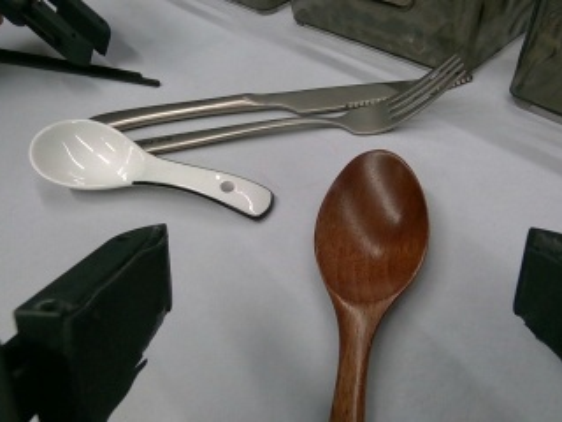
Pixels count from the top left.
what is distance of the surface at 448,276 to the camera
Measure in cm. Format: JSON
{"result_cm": 13.2}
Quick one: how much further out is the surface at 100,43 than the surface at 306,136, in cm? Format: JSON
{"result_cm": 8.2}
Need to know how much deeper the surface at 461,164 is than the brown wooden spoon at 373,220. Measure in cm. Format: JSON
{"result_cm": 2.4}
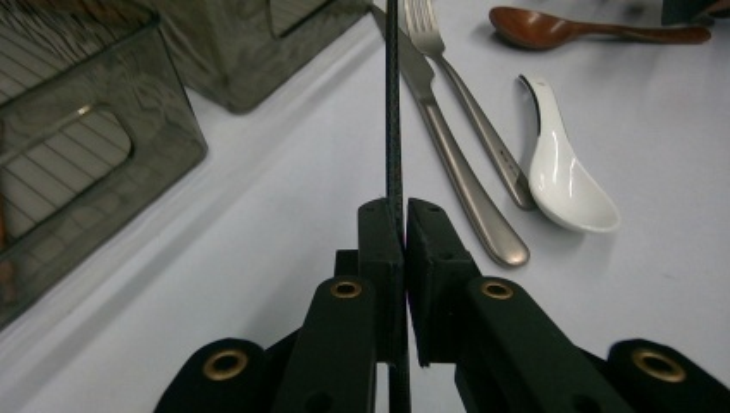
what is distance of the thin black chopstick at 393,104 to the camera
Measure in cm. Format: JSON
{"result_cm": 12.6}
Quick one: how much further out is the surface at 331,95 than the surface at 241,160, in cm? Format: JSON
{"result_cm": 3.1}
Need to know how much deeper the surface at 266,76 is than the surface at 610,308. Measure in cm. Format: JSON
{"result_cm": 4.5}
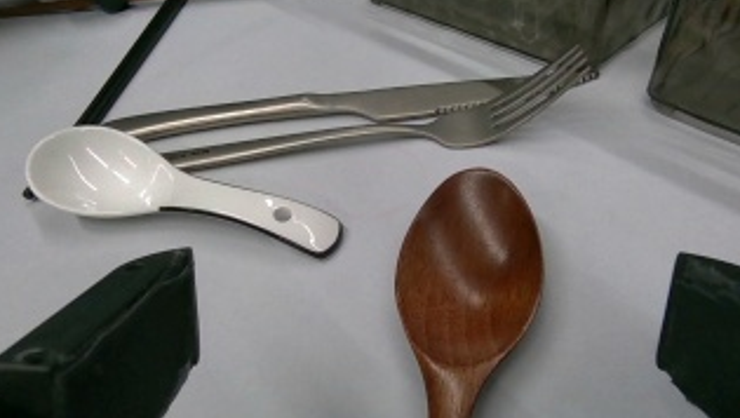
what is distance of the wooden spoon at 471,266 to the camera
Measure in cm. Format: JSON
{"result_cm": 14.6}
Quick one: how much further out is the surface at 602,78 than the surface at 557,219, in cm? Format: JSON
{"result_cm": 4.9}
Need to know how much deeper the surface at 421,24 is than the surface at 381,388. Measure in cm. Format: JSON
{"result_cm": 13.7}
